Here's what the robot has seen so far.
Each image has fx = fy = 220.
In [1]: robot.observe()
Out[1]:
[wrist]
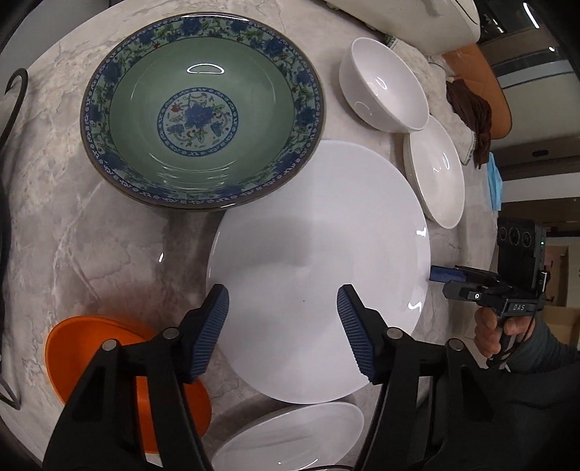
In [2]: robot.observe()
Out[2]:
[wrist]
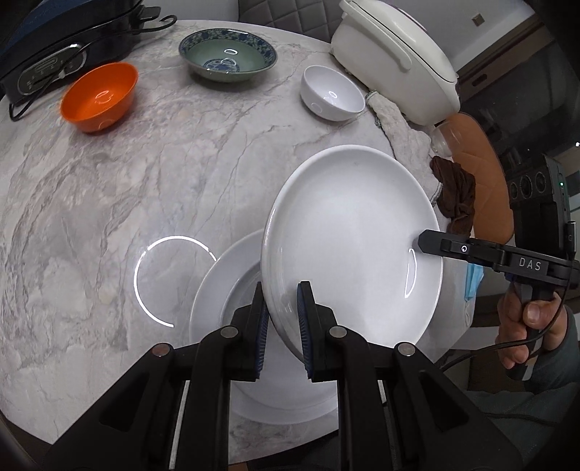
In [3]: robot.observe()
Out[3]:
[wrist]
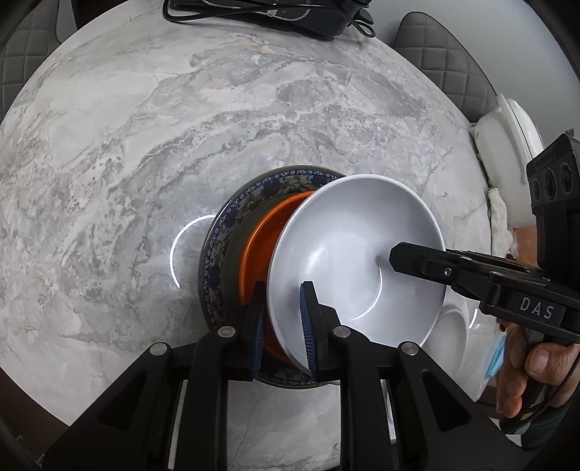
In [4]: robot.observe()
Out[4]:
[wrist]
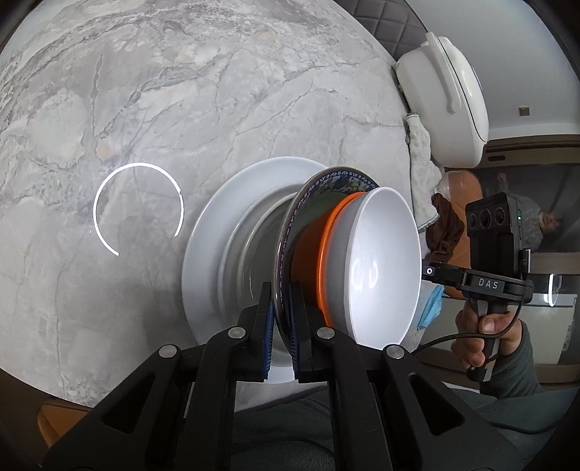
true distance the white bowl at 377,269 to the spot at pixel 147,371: 0.155 meters.
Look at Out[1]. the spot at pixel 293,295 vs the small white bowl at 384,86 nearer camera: The spot at pixel 293,295.
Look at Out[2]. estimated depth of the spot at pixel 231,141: 0.258 meters.
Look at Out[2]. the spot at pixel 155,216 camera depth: 0.206 meters.
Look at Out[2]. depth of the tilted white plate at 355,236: 0.154 meters.
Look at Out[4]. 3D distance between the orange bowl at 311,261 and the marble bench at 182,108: 0.186 meters.
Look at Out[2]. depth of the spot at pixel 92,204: 0.180 meters.
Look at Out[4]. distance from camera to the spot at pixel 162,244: 0.179 meters.
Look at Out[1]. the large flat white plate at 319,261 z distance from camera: 0.175 meters.
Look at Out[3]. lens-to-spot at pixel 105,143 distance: 0.145 meters.
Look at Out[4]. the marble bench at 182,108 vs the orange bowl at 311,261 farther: The marble bench.
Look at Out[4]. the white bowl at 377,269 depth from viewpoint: 0.156 meters.
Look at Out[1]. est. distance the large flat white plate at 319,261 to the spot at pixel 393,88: 0.215 meters.
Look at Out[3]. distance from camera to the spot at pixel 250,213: 0.133 meters.
